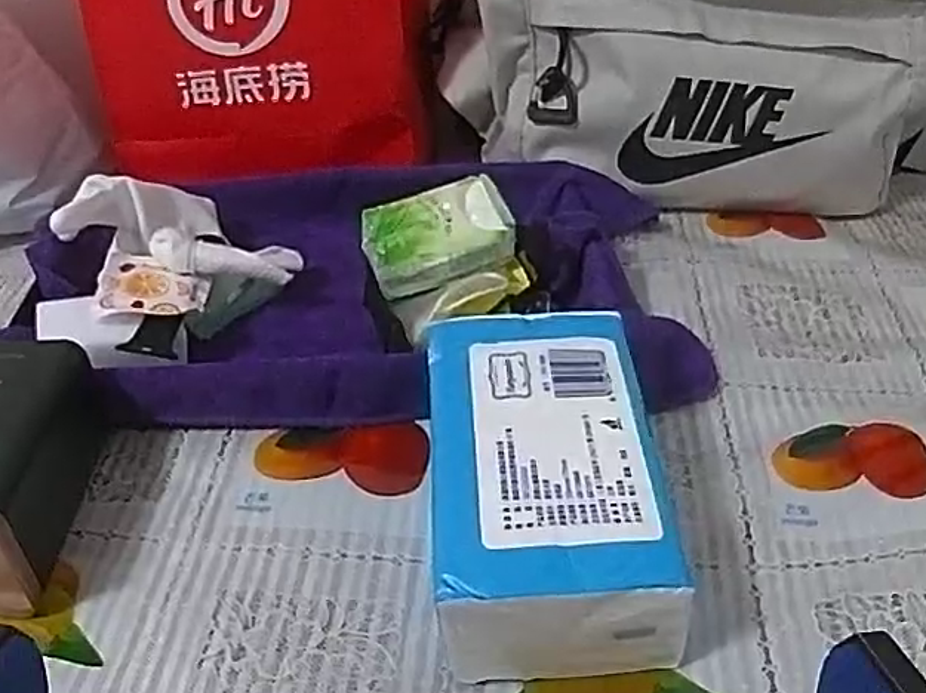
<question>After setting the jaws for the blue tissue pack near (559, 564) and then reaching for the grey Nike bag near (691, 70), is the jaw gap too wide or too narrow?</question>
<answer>Too narrow.</answer>
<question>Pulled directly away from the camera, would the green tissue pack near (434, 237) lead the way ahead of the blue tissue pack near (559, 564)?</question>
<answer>Yes.</answer>
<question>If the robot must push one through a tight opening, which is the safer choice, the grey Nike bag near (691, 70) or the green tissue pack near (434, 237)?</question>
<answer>The green tissue pack.</answer>
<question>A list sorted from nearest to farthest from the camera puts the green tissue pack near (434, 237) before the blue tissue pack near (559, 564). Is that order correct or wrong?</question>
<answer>Wrong.</answer>
